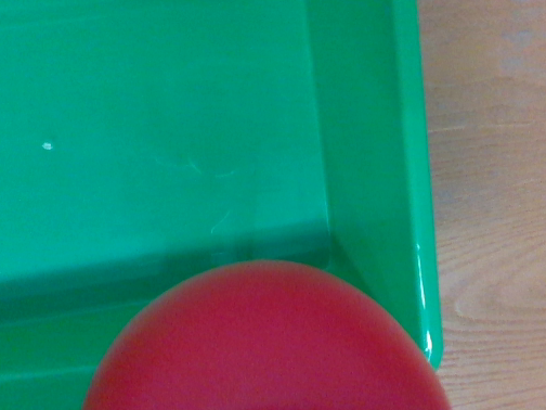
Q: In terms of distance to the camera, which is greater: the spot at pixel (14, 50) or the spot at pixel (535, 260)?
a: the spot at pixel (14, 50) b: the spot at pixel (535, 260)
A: b: the spot at pixel (535, 260)
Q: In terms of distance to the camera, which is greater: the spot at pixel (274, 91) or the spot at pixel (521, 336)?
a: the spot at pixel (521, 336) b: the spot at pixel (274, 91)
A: a: the spot at pixel (521, 336)
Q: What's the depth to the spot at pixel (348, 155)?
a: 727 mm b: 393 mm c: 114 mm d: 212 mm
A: b: 393 mm
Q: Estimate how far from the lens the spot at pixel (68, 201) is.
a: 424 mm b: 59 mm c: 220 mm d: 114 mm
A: a: 424 mm
